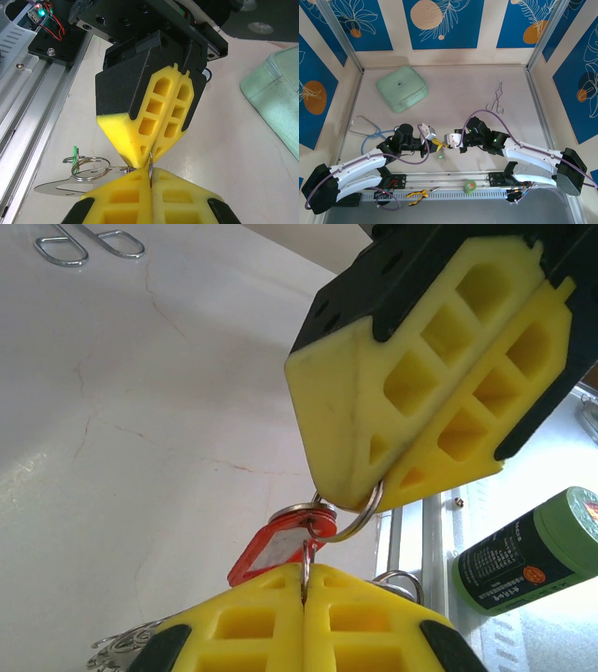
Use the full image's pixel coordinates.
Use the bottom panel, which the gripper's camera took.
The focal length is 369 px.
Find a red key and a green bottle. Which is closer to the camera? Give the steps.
Red key: pixel (275, 552), depth ≈ 10.6 cm
Green bottle: pixel (528, 551), depth ≈ 22.6 cm
Comparison: 10.6 < 22.6
Closer: red key
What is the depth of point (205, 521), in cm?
24.0
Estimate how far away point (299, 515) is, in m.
0.10
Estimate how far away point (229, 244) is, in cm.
50.2
